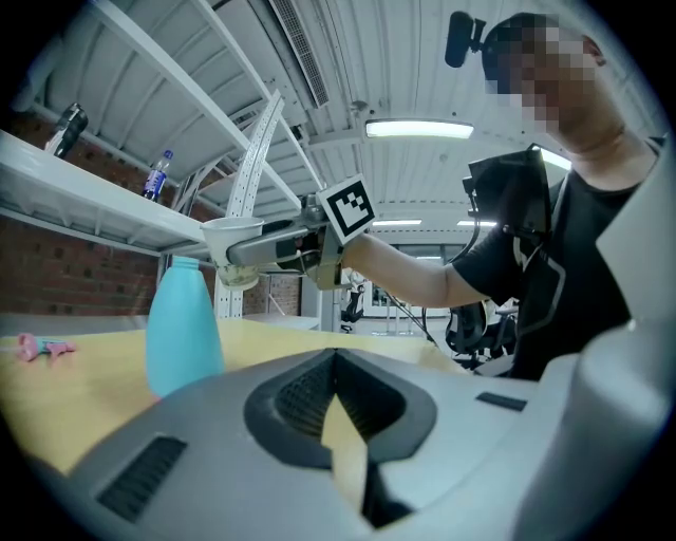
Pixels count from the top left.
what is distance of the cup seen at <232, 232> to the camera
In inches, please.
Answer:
6.2 inches.
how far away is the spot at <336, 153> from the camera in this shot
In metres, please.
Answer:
2.110 metres.
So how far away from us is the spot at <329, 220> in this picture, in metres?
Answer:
0.188 metres.
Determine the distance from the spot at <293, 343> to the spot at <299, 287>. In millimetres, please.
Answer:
2165 millimetres.
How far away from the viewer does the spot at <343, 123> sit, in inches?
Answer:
62.4 inches.
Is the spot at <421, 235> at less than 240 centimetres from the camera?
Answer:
No.
